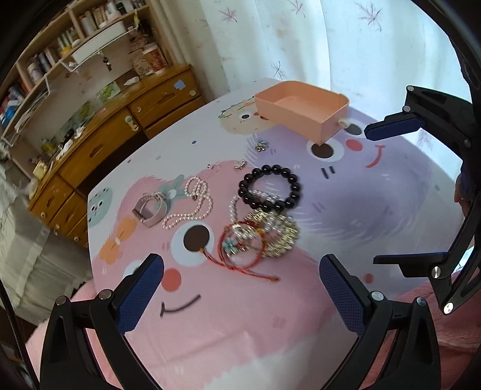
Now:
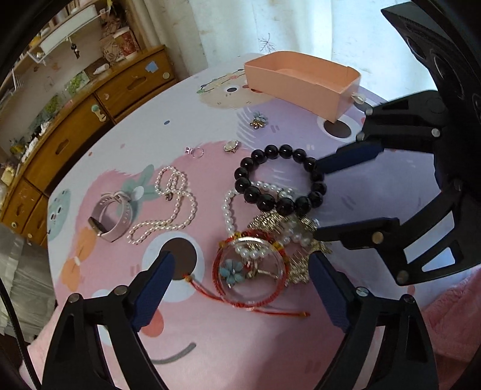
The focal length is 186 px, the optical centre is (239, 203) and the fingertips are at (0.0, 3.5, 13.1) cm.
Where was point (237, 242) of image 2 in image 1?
[235, 227]
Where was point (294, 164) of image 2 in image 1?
[281, 179]
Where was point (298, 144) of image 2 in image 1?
[287, 164]
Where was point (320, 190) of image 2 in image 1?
[295, 197]
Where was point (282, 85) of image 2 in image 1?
[282, 115]
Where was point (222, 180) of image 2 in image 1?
[231, 188]
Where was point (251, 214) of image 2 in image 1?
[247, 211]
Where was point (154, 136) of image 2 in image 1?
[183, 152]
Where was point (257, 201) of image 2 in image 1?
[249, 202]
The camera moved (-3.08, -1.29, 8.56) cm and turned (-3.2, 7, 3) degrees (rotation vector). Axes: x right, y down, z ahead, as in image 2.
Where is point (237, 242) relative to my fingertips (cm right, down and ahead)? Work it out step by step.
Match in image 1: (235, 227)
Lens distortion: small
With the camera's turn undone = (235, 227) rotated by (3.2, -7, -3) degrees = (213, 217)
Shift in y = 217 - 242 = -25 px
Pixels from centre = 217 - 203 = 14 px
Depth = (focal length · move down - pixels from centre · move ahead) / shift = (186 · (-1.29) - 14 · 8.56) / (-25) = (-239.94 - 119.84) / (-25) = -359.78 / (-25) = 14.4 cm
Right of the camera = (x - centre x) · depth / focal length = (237 - 239) · 14.4 / 186 = -0.2 cm
Down from the camera = (y - centre y) · depth / focal length = (242 - 203) · 14.4 / 186 = 3.0 cm
Offset = (right, down, depth) - fingertips = (-0.2, 3.0, 14.4) - (0.0, 3.5, 13.1) = (-0.2, -0.5, 1.3) cm
If I closed now, would that point be between the fingertips? maybe
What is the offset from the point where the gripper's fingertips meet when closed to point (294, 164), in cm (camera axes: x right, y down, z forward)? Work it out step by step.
Match in image 1: (281, 179)
Lens distortion: small
With the camera's turn undone = (281, 179) rotated by (3.2, -7, -3) degrees = (256, 167)
Shift in x = 256 - 294 = -38 px
Pixels from centre = 256 - 239 = 17 px
Depth = (focal length · move right - pixels from centre · move ahead) / shift = (186 · (-3.08) - 17 · 8.56) / (-38) = (-572.88 - 145.52) / (-38) = -718.4 / (-38) = 18.9 cm
Right of the camera ≈ 5.8 cm
Down from the camera ≈ -4.1 cm
Offset = (right, down, depth) - fingertips = (5.8, -4.1, 18.9) - (0.0, 3.5, 13.1) = (5.8, -7.6, 5.8) cm
If I closed now, would that point be between the fingertips? no
